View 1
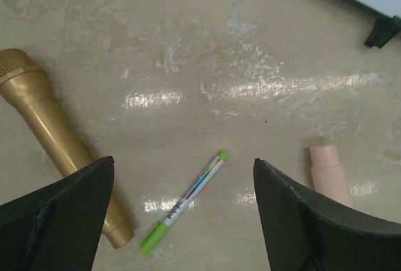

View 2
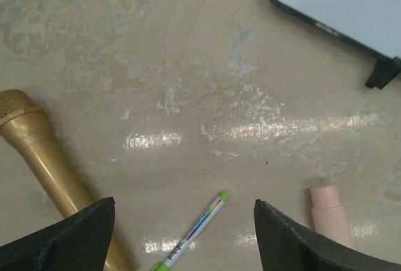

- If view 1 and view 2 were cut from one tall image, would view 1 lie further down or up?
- Down
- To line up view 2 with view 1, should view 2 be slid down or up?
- Up
